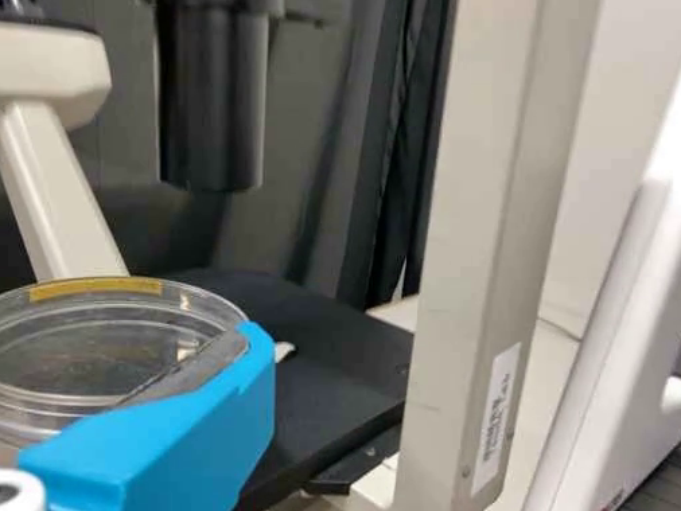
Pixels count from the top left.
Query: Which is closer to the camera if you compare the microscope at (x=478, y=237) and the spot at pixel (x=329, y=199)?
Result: The microscope at (x=478, y=237)
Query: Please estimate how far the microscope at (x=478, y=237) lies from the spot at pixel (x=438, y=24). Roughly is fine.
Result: About 33 in
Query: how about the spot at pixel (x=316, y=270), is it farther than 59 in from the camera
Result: No
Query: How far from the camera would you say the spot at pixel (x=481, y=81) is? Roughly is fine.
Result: About 6 in
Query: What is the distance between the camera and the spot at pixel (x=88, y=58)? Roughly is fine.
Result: About 16 in
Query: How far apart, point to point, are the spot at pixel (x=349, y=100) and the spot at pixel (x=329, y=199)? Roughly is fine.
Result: About 6 in
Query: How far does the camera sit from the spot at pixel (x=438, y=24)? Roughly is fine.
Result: About 36 in
